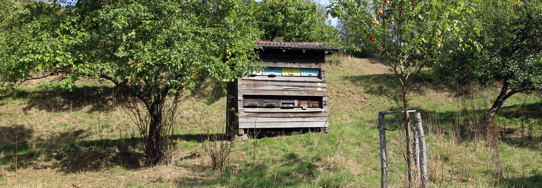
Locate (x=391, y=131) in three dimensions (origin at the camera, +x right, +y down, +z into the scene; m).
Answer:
(3.90, 1.21, 10.47)

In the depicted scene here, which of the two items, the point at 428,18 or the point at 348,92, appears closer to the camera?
the point at 428,18

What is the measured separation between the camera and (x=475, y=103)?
14.4 meters

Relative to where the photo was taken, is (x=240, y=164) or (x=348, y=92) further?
(x=348, y=92)

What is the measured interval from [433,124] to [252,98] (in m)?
6.62

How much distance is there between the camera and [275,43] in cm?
1057

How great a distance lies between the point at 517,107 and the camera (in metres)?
14.3

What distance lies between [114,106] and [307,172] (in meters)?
11.1

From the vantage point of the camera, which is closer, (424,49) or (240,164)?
(424,49)

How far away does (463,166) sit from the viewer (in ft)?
21.1

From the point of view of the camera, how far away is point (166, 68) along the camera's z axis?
276 inches

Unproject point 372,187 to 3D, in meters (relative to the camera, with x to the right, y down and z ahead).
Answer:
(1.84, 1.70, 5.90)

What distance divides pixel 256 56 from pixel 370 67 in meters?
16.4

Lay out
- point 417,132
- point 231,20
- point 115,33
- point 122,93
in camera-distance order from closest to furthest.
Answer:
1. point 417,132
2. point 115,33
3. point 231,20
4. point 122,93

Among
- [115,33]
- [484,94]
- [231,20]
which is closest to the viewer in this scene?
[115,33]

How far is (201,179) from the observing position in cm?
710

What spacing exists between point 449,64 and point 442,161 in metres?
6.59

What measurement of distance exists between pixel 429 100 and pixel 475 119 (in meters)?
10.4

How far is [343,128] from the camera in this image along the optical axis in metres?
11.1

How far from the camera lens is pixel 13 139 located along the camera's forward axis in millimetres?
11348

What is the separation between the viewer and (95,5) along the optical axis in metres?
8.13

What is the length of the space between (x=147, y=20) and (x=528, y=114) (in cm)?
1445

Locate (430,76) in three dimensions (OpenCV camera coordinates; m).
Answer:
(6.43, -0.72, 13.11)
